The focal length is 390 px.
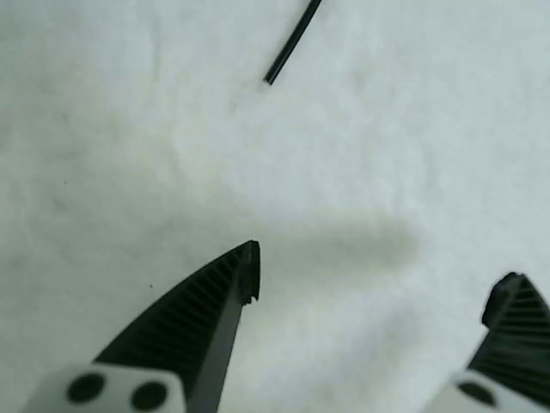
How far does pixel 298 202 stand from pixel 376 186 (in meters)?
0.031

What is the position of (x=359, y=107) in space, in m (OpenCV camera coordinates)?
(0.034, -0.036, 0.150)

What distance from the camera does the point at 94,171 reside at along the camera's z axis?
5.94 inches

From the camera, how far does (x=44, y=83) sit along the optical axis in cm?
15.1

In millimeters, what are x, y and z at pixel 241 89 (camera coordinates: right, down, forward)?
(-11, -43, 150)

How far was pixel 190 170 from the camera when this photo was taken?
0.493 feet

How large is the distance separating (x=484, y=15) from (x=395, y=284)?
109mm

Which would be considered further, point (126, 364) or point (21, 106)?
point (21, 106)

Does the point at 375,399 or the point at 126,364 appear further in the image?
the point at 375,399

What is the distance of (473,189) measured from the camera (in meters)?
0.150

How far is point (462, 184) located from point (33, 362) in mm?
178

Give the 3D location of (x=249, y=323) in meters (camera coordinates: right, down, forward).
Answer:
(-0.008, 0.047, 0.150)

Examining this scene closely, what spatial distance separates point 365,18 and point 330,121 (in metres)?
0.042

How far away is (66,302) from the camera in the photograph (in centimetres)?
15.1

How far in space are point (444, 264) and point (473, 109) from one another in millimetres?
60

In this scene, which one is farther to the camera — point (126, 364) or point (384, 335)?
point (384, 335)

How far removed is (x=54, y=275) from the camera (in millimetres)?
151

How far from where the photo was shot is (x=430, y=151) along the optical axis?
15.0cm

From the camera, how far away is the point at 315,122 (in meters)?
0.150

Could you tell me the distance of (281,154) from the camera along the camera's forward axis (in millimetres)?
150

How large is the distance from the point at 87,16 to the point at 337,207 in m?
0.121
